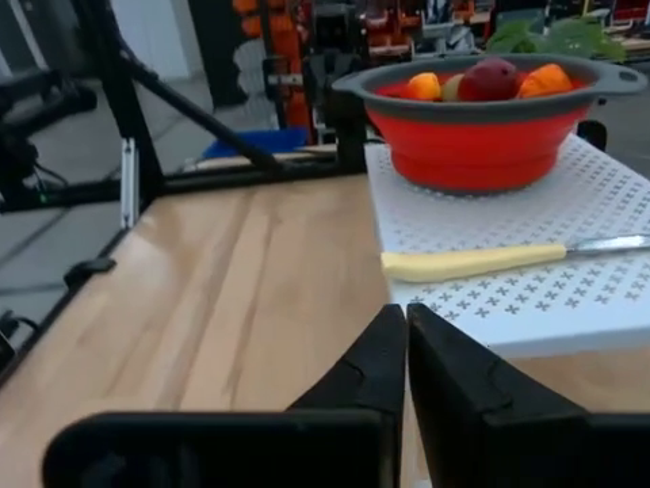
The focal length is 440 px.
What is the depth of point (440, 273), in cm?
24.8
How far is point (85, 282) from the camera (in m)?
0.552
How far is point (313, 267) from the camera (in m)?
0.530
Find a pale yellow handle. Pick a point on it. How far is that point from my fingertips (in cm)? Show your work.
Where the fingertips would meet: at (402, 322), depth: about 10.9 cm
Pale yellow handle: at (419, 269), depth: about 24.7 cm
Ahead = object depth - fingertip depth = 24.7 - 10.9 = 13.8 cm
Right of the fingertips: about 2.3 cm
Down from the fingertips: about -0.7 cm
Distance = sqrt(ahead^2 + right^2 + down^2) = sqrt(13.8^2 + 2.3^2 + (-0.7)^2) = 14.0 cm
